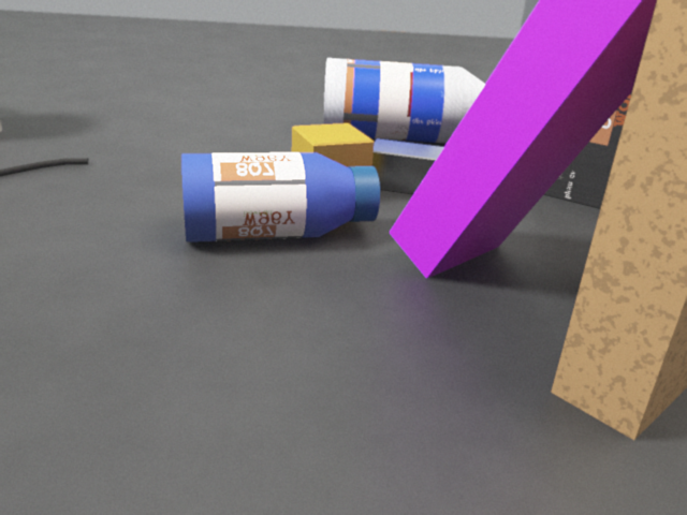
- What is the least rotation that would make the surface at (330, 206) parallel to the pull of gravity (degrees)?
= 5
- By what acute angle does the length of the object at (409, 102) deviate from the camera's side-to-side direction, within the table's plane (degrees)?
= 0
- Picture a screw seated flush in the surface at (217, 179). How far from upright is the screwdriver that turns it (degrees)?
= 45
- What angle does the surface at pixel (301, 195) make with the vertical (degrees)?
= 22
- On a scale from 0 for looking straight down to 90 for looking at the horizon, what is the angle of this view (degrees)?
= 63
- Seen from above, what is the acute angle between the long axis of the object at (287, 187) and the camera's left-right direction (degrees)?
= 13
